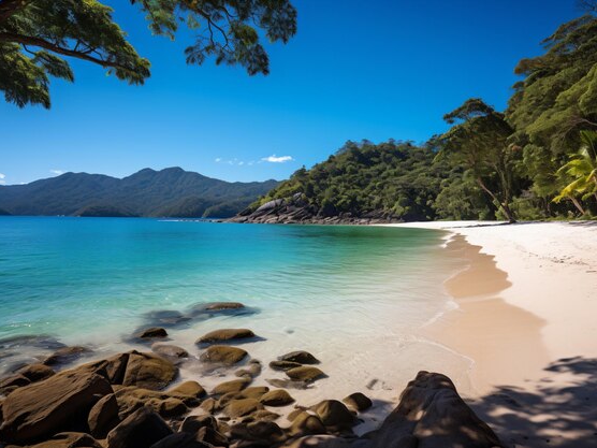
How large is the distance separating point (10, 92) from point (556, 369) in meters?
11.6

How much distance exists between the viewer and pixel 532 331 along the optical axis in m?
5.65

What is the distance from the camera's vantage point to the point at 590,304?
653 cm

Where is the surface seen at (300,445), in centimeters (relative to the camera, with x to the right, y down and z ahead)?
(1, 198, 276)

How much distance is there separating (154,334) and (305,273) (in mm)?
8630

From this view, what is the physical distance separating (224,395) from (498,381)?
3613 mm

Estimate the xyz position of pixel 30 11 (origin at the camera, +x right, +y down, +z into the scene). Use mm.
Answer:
(-5079, -4027, 5838)

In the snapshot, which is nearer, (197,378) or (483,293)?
(197,378)

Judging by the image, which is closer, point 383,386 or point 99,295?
point 383,386

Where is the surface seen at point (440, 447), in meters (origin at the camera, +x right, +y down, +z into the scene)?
(0.96, 1.51, 2.09)

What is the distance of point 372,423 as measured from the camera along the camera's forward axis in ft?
11.2

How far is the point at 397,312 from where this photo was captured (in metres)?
8.06

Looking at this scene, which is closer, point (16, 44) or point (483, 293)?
point (16, 44)

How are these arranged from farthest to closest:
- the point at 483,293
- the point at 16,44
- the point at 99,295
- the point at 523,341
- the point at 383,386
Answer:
the point at 99,295, the point at 483,293, the point at 16,44, the point at 523,341, the point at 383,386

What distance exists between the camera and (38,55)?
722 centimetres

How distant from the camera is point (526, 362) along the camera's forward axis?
4.42 metres

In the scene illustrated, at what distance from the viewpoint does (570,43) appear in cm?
3264

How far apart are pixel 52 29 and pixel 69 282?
38.8 ft

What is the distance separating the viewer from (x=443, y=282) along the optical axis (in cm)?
1133

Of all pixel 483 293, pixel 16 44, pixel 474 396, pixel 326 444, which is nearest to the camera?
pixel 326 444

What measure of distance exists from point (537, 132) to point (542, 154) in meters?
3.69

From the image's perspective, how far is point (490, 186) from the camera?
177 ft

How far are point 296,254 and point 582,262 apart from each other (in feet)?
51.7
